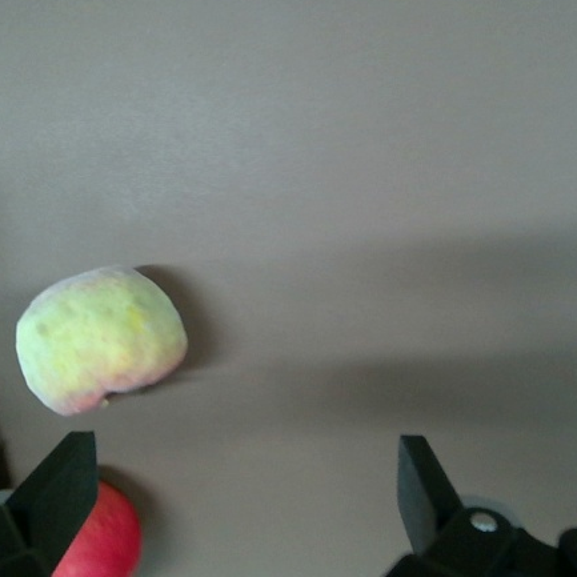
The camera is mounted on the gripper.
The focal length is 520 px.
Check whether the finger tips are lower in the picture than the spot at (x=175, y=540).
no

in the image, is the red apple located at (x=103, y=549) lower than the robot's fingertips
yes

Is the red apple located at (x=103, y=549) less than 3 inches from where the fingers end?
no

